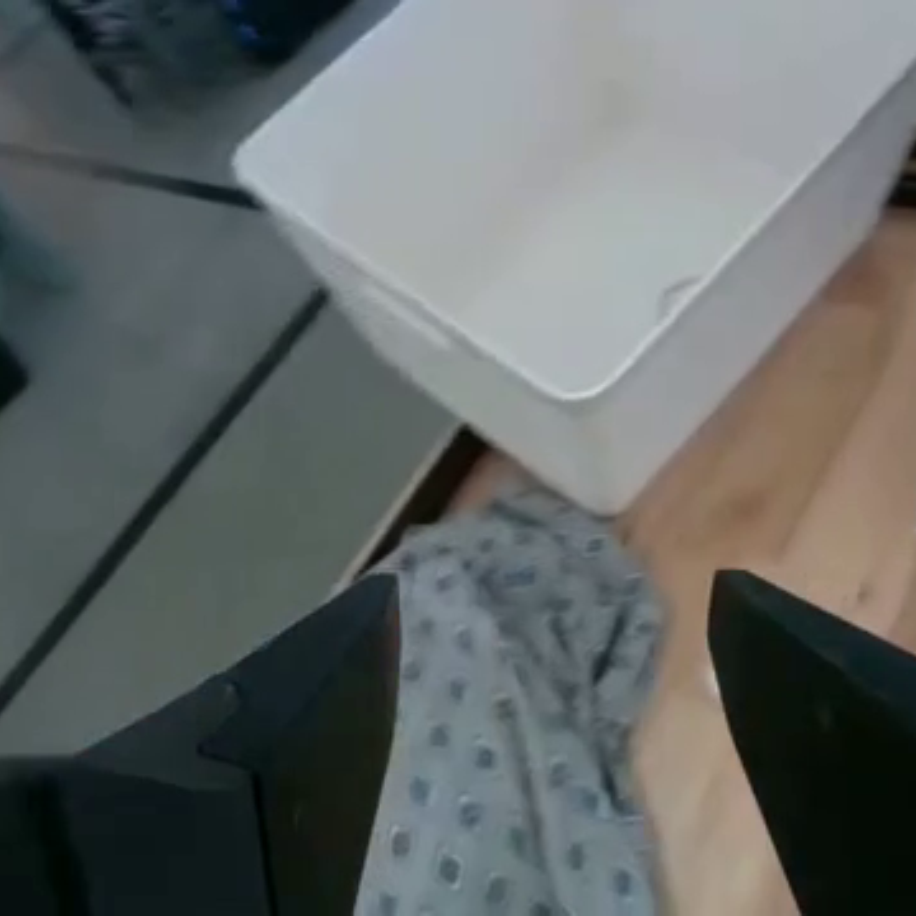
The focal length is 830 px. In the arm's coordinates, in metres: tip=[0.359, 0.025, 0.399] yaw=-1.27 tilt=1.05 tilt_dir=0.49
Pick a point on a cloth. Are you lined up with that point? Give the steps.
Cloth: pixel (512, 835)
Where the gripper would land if it went straight down: below the picture
Offset right in the picture ~ -0.110 m
Offset up in the picture ~ 0.061 m
Picture right, in the arm's axes = (cos(yaw), sin(yaw)) = (cos(-1.27), sin(-1.27)) = (0.296, -0.955)
Picture up, in the arm's axes = (-sin(yaw), cos(yaw)) = (0.955, 0.296)
Move = offset right * picture right + offset up * picture up = -0.110 * (0.296, -0.955) + 0.061 * (0.955, 0.296) = (0.026, 0.123) m
New position = tip + move = (0.359, 0.025) + (0.026, 0.123) = (0.385, 0.148) m
Distance to move = sqrt(0.026**2 + 0.123**2) = 0.126 m
Lined up (within 0.02 m)? 0.126 >= 0.02, so no
